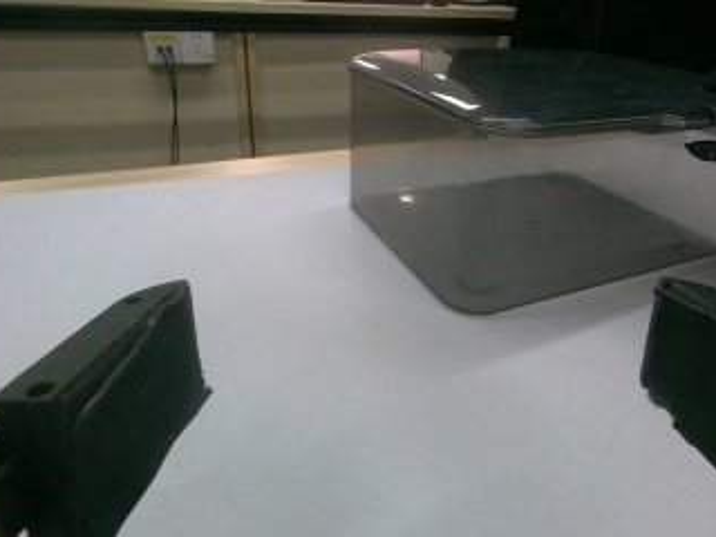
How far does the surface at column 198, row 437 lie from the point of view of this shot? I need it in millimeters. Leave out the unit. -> 185
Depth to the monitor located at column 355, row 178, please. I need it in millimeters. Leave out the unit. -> Monitor not found.
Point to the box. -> column 547, row 211
